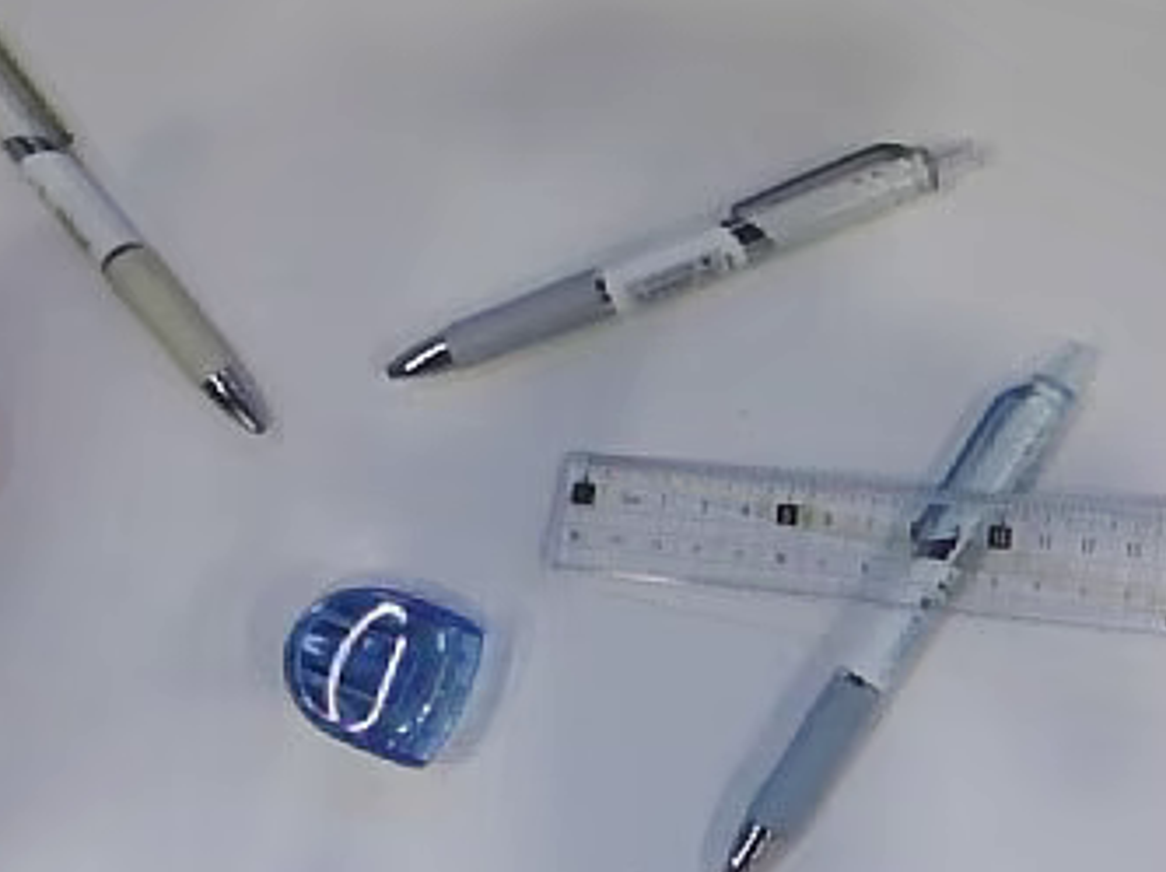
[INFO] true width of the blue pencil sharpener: 4.1cm.
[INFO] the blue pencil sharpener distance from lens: 38.3cm.
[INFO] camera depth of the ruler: 39.0cm.
